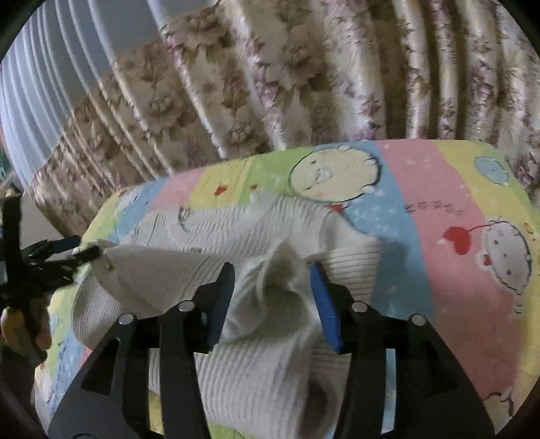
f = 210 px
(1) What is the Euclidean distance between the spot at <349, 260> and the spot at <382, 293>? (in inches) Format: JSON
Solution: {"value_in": 1.9}
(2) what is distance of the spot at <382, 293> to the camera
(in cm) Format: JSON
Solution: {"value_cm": 15.9}
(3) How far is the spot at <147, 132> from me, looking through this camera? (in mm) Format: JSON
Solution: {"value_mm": 554}
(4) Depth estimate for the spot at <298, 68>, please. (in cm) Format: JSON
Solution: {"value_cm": 41.6}
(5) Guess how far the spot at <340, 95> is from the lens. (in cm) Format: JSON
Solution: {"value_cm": 45.1}
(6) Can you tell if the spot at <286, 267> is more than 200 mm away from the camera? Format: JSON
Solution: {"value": false}
